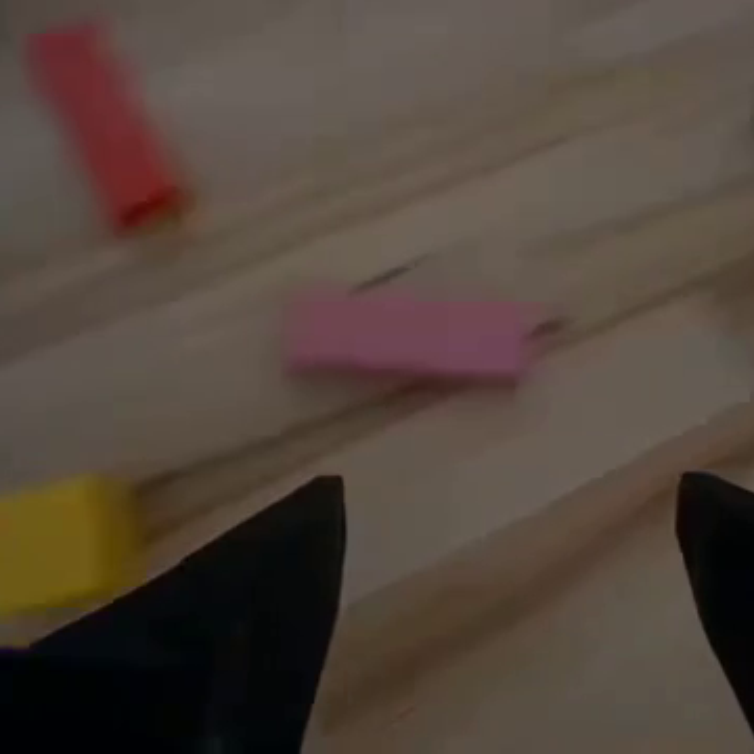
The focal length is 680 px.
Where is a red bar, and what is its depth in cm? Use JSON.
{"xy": [105, 122], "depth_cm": 22.3}
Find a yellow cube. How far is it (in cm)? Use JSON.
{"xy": [53, 543], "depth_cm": 17.2}
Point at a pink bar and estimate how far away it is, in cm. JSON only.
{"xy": [415, 336], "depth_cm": 21.4}
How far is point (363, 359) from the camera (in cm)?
21.1
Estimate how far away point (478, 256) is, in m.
0.238
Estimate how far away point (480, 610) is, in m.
0.207
